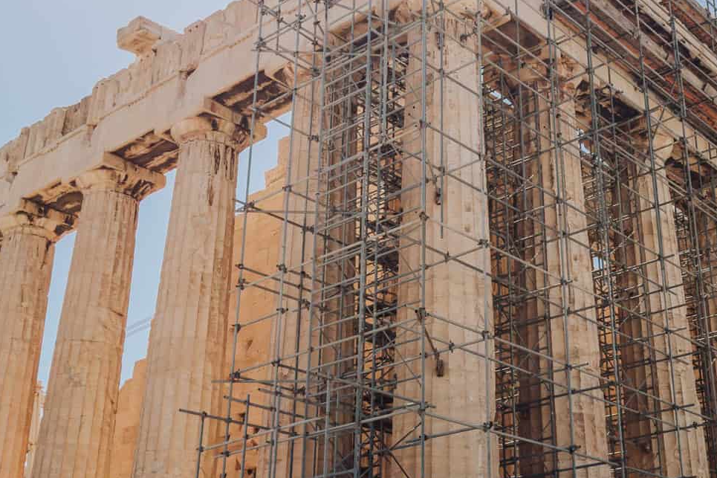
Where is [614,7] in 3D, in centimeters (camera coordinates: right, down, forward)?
(522, -475, 2134)

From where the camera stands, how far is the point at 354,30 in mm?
17834

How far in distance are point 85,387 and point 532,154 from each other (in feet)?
32.9

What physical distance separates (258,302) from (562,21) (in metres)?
10.5

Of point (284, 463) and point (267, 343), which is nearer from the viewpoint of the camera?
point (284, 463)

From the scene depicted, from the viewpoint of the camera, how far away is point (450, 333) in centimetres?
1511

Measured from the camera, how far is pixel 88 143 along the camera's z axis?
2457 cm

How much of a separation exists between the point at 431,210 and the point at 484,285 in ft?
4.52

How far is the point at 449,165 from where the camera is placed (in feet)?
54.3

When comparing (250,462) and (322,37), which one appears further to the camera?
(250,462)

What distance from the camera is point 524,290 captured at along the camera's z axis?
56.4ft

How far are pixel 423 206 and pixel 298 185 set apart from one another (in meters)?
3.67

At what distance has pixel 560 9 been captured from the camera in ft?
65.4

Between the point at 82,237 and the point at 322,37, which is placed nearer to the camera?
the point at 322,37

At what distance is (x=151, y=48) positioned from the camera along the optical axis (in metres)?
24.5

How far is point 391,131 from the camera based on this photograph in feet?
62.3

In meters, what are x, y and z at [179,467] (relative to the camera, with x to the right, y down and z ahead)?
(-3.00, 3.86, 18.73)

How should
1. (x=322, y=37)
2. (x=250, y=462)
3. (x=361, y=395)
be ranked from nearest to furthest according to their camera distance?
1. (x=361, y=395)
2. (x=322, y=37)
3. (x=250, y=462)

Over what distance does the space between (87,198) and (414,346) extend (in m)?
10.7

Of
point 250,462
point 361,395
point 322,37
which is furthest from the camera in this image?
point 250,462

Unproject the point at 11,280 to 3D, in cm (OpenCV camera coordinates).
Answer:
(-768, 92, 2506)

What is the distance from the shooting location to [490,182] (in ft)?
67.0

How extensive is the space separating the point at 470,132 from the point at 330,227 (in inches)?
123
